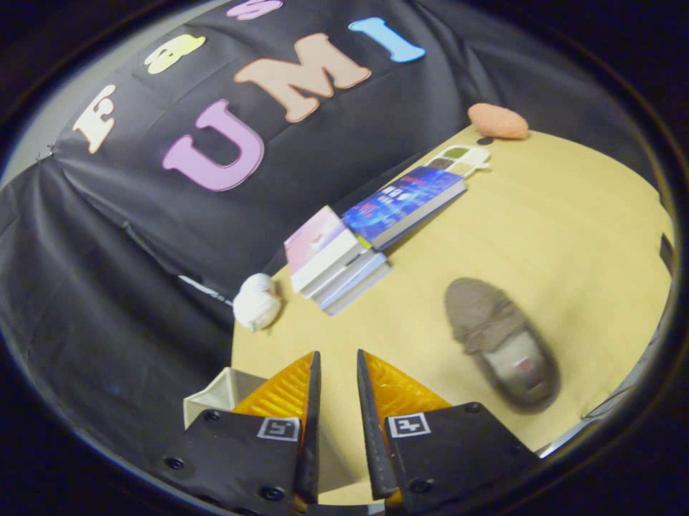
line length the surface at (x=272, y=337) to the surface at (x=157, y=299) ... 471mm
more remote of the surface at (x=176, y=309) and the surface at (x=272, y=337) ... The surface at (x=176, y=309)
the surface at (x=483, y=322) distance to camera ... 219mm
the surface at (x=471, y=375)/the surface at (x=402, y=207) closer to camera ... The surface at (x=471, y=375)
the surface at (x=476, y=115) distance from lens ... 439mm
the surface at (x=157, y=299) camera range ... 600mm
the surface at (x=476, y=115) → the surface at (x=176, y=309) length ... 1152mm
